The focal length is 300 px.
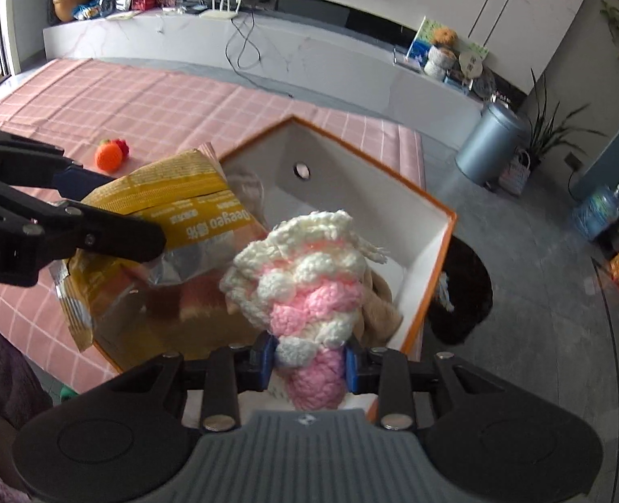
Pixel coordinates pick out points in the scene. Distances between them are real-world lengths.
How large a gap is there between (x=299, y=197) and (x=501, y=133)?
4.078 feet

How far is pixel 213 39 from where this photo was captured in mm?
1279

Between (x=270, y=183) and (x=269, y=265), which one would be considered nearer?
(x=269, y=265)

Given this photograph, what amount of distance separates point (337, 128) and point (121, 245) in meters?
0.498

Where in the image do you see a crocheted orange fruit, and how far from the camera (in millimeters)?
(110, 154), 341 millimeters

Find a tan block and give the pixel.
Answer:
[201, 310]

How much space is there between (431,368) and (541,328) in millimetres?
1271

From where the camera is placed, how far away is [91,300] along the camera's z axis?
0.109 meters

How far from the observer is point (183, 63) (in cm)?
139.9

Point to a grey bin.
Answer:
[489,142]

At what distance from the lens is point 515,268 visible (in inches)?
42.44

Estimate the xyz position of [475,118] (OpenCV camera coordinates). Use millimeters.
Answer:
(865, -704, 1304)

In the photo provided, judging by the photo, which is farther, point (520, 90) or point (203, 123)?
point (520, 90)

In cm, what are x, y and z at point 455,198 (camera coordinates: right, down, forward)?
(64.5, -23.8, 121.9)

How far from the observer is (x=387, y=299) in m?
0.332

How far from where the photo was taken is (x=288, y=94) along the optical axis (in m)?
1.374

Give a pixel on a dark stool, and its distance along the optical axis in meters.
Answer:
(459, 298), 0.714 meters

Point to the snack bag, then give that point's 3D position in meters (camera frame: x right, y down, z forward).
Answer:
(164, 197), at (-0.074, -0.028, 0.141)

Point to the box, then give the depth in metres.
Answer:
[430, 282], 0.238 metres

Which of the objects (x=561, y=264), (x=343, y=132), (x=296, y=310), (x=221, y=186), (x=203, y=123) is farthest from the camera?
(x=561, y=264)

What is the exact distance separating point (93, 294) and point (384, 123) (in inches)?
24.70

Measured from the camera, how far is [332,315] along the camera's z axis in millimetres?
122

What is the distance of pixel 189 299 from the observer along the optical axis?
0.499ft
